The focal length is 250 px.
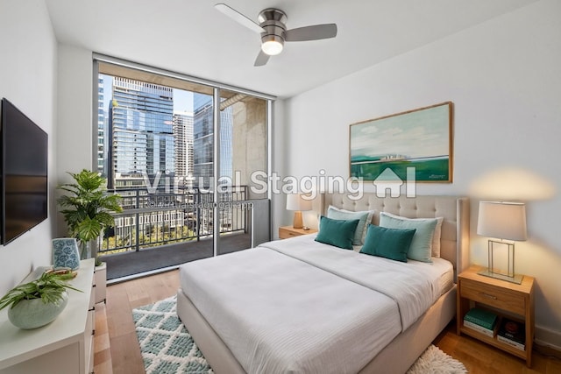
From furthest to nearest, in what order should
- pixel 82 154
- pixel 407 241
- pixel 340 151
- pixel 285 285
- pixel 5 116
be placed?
pixel 340 151, pixel 82 154, pixel 407 241, pixel 285 285, pixel 5 116

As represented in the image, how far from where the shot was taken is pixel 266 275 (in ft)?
6.71

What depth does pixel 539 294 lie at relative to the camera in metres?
2.13

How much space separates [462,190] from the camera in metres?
2.55

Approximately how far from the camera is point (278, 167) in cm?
473

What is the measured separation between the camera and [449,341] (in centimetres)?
213

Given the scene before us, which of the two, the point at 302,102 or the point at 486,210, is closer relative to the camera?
the point at 486,210

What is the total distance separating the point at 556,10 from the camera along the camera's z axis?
6.61 ft

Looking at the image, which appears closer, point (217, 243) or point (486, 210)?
point (486, 210)

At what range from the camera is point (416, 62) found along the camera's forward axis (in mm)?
2848

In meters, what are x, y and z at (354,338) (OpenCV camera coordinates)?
(0.40, 0.81, 1.35)

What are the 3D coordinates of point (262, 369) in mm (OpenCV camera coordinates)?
(-85, 867, 1198)

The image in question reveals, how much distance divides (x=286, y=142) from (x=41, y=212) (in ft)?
11.8

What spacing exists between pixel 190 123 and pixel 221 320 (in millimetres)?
3201

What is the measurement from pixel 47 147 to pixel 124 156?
4.21 feet

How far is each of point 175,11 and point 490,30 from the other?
2.87 meters

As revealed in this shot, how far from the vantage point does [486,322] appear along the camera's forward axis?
2.07 meters

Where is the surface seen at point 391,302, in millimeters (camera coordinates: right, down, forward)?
(725, 756, 1647)

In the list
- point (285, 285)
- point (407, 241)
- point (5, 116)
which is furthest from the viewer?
point (407, 241)

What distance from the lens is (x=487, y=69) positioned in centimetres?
236

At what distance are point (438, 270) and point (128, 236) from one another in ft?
14.1

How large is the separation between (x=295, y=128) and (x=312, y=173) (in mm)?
937

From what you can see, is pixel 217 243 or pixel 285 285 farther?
pixel 217 243
